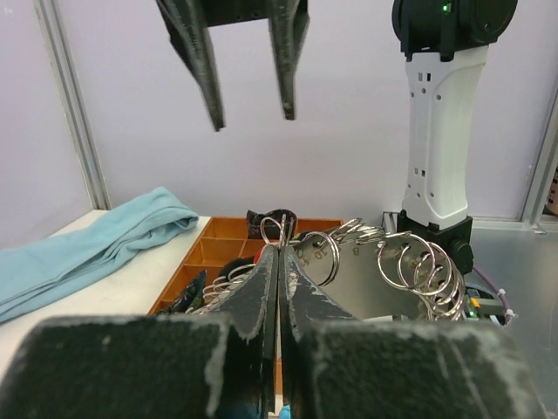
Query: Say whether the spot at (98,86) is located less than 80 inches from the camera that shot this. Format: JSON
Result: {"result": true}
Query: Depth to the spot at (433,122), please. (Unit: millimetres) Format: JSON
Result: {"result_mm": 350}
